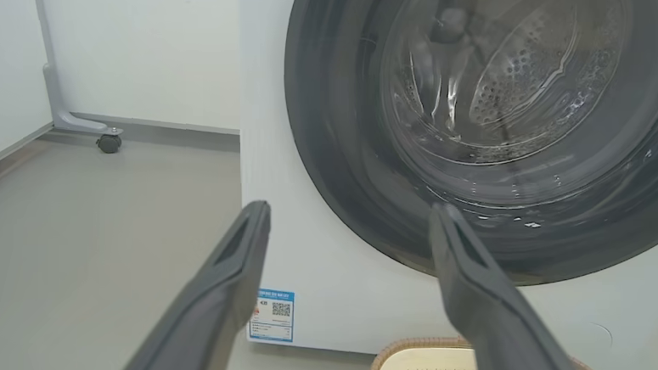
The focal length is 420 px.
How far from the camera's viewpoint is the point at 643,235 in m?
0.45

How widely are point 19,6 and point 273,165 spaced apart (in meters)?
0.92

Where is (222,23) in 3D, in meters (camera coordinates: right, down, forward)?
(-0.271, -0.411, 1.047)

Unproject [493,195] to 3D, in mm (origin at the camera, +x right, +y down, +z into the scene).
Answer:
(198, 13, 501)

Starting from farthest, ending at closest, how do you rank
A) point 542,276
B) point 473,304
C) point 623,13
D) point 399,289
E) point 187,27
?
point 187,27, point 399,289, point 542,276, point 623,13, point 473,304

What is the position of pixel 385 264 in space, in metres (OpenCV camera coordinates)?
(0.073, 0.102, 0.547)

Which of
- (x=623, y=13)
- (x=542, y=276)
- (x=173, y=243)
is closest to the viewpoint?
(x=623, y=13)

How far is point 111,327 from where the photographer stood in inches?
27.15

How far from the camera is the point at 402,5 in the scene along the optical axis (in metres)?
0.39

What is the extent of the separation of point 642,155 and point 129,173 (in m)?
1.08

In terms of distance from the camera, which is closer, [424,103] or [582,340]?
[424,103]

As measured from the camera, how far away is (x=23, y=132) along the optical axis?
1056 millimetres

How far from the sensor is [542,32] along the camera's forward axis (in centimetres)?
42.0

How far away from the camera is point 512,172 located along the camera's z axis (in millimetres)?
503

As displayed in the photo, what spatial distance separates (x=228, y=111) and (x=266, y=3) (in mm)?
806

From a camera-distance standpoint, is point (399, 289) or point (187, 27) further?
point (187, 27)

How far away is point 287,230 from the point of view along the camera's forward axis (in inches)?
20.89

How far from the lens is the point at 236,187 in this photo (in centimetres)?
106.0

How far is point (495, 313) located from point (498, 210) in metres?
0.45

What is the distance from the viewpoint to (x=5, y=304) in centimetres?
71.7

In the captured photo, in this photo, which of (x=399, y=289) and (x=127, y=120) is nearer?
(x=399, y=289)

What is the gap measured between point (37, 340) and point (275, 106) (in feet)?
1.79

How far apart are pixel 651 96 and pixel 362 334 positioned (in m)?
0.47
